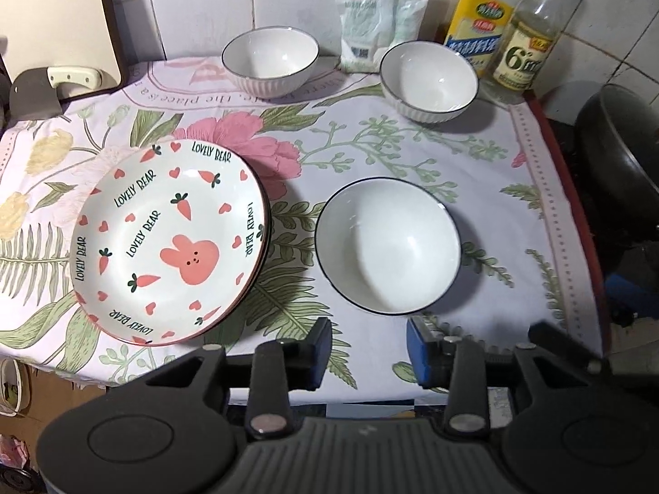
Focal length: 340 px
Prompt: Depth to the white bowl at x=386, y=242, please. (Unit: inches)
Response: 12.7 in.

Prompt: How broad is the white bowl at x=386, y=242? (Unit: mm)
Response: 122 mm.

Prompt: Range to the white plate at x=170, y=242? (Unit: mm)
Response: 272 mm.

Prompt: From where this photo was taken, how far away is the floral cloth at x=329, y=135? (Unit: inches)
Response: 14.8 in.

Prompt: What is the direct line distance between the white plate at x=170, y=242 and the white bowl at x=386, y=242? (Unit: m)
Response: 0.204 m.

